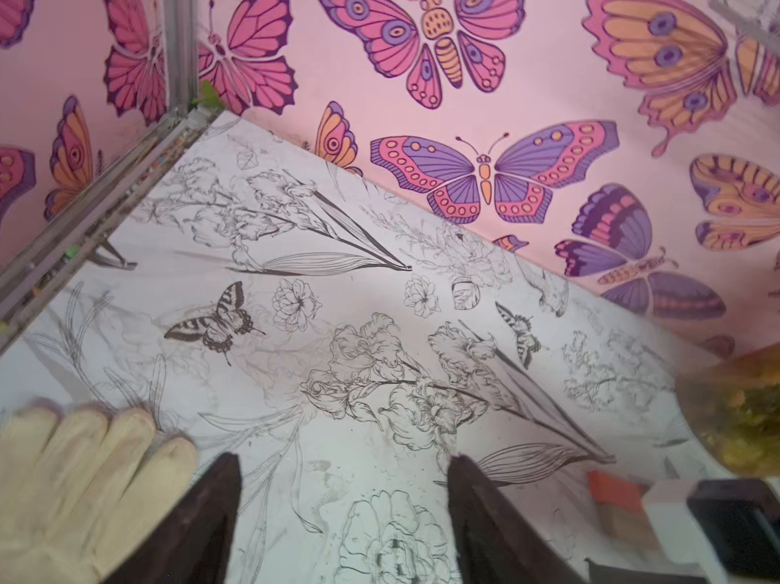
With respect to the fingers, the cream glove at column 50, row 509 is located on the left.
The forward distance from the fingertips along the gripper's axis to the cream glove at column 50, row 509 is 2.7 inches.
